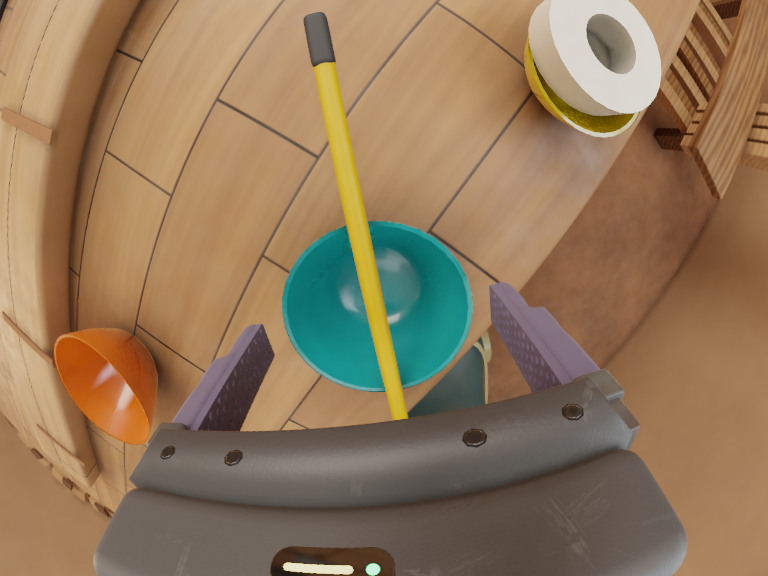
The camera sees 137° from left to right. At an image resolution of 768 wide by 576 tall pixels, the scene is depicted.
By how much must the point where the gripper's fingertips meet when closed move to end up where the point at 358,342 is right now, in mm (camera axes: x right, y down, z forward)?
(-14, 22, 73)

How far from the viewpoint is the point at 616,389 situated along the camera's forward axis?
2.59 inches

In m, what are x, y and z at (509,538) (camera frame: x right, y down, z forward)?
(0.018, 0.036, 0.034)

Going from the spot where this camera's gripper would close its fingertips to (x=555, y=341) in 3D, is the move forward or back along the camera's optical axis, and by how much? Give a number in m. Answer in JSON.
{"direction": "back", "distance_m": 0.059}

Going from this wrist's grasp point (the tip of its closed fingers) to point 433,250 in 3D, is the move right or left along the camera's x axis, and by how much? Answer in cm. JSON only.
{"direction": "right", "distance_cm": 3.2}

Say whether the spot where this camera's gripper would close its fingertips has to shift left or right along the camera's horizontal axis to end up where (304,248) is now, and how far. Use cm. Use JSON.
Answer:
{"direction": "left", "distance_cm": 5.2}

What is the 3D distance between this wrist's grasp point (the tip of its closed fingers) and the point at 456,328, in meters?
0.064

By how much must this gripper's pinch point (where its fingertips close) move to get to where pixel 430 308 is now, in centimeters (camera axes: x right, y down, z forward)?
(3.6, -0.3, 6.6)

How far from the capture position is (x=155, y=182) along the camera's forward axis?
19.8 centimetres

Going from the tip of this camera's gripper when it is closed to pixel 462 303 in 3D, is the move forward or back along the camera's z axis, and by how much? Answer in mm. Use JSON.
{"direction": "forward", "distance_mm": 32}

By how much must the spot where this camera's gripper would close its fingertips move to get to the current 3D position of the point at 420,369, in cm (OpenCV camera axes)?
(2.8, 3.6, 5.1)

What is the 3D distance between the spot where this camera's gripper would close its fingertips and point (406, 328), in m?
0.080

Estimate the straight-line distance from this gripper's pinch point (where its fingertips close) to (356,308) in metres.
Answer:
0.086

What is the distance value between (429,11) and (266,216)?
18.4 centimetres

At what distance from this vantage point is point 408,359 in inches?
8.37

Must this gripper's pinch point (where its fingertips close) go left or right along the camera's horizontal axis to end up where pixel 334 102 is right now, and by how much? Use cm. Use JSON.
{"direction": "left", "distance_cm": 1.8}

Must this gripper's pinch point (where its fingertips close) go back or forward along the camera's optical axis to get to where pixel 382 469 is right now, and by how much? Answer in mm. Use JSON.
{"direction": "back", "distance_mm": 100}

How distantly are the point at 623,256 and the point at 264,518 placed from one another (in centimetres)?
143.0

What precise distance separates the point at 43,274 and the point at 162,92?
206 mm

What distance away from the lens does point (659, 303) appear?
1.108m
